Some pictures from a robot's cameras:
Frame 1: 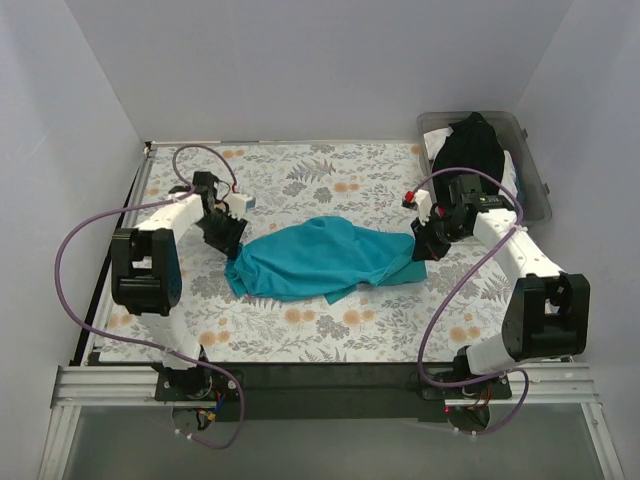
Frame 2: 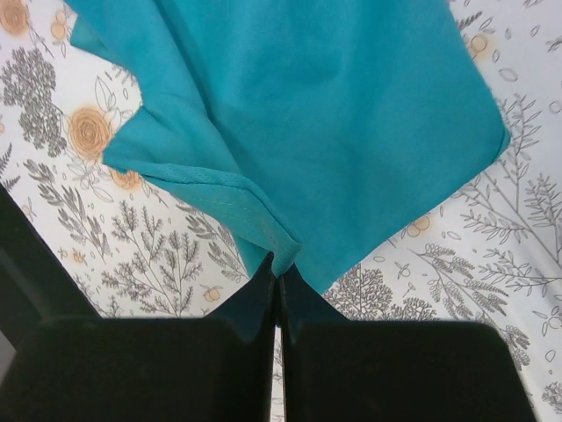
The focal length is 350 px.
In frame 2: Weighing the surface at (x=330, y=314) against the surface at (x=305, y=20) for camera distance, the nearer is the surface at (x=330, y=314).
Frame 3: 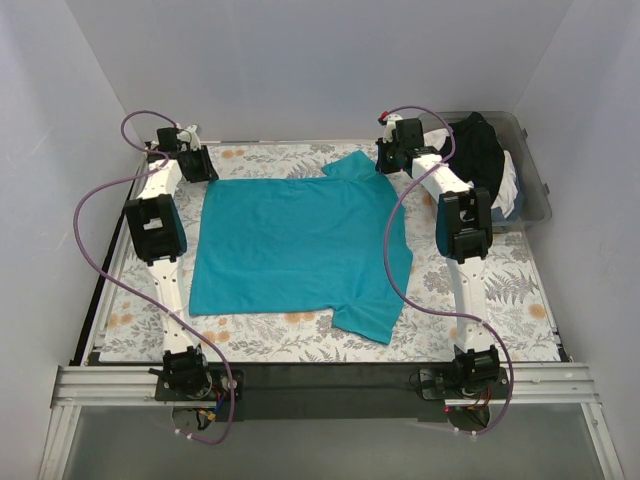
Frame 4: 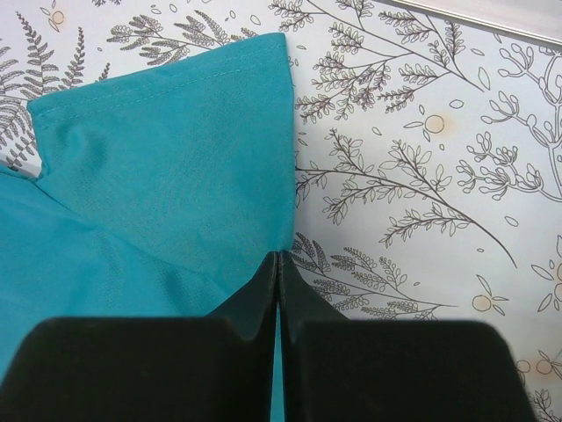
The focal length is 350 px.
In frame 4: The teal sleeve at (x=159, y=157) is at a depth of 187 mm.
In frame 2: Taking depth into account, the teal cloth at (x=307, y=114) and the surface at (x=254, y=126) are 38 mm apart.
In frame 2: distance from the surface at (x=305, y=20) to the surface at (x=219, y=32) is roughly 57 mm
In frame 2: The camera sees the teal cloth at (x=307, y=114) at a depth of 228 mm.
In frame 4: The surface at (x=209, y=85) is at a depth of 183 mm.
